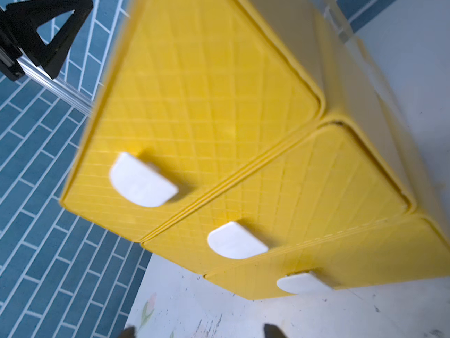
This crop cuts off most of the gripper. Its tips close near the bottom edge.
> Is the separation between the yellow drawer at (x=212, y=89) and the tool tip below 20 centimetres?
yes
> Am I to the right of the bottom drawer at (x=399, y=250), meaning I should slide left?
no
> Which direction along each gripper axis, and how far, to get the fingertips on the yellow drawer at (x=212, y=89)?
0.6 centimetres to the right, 8.4 centimetres up, 3.7 centimetres forward
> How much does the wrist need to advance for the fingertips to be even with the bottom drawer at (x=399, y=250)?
approximately 5.3 centimetres
